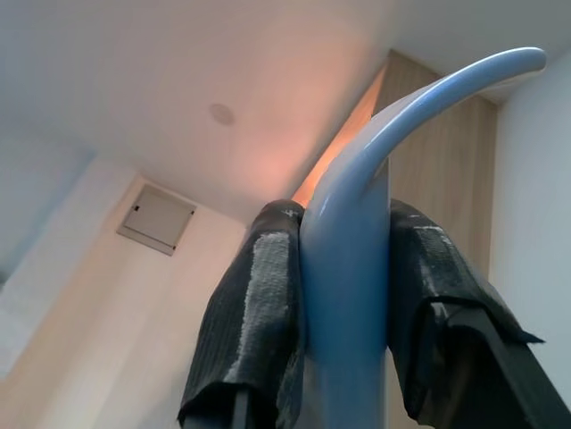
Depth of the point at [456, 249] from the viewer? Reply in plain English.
Roughly 68 mm from the viewpoint.
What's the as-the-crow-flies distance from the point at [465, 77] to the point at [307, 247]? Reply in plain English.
43 mm or so.
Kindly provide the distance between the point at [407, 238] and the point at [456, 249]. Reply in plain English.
About 9 mm apart.
